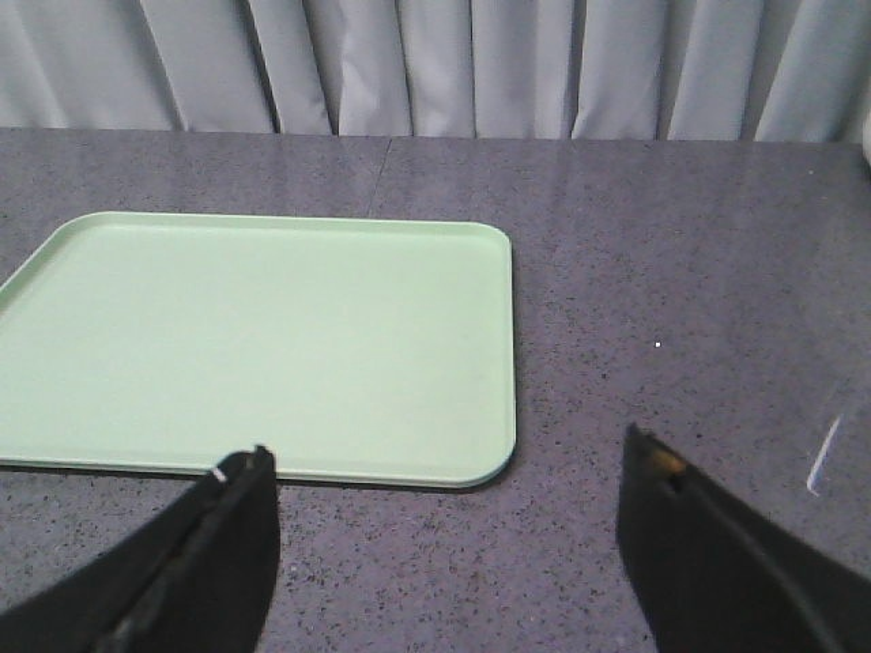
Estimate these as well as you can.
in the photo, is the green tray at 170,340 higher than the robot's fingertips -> yes
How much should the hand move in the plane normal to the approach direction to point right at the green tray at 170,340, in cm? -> left 18.3, down 11.0
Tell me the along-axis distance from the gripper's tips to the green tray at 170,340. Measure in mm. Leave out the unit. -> 324
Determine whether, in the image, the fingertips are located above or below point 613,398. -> below
